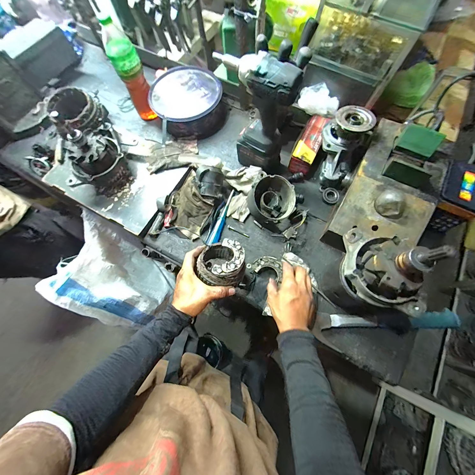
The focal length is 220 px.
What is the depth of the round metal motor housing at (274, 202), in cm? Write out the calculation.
Opposite edges: (273, 175), (273, 224)
Actual size across the line of sight ≈ 13.0 cm
Size in the image = 224 − 175 = 49 px
Distance = focal length × actual size / size in the image = 220 × 13.0 / 49 = 58.4 cm
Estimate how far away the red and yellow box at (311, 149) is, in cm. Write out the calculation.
Opposite edges: (321, 116), (293, 173)
Actual size across the line of sight ≈ 19.3 cm
Size in the image = √((321 − 293)² + (173 − 116)²) = 64 px
Distance = focal length × actual size / size in the image = 220 × 19.3 / 64 = 66.3 cm
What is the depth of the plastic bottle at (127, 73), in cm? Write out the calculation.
Opposite edges: (100, 13), (157, 118)
Actual size across the line of sight ≈ 35.5 cm
Size in the image = √((157 − 100)² + (118 − 13)²) = 119 px
Distance = focal length × actual size / size in the image = 220 × 35.5 / 119 = 65.6 cm
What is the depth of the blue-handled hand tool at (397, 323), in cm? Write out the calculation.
Opposite edges: (319, 324), (461, 320)
Actual size across the line of sight ≈ 32.3 cm
Size in the image = √((461 − 319)² + (324 − 320)²) = 142 px
Distance = focal length × actual size / size in the image = 220 × 32.3 / 142 = 50.0 cm
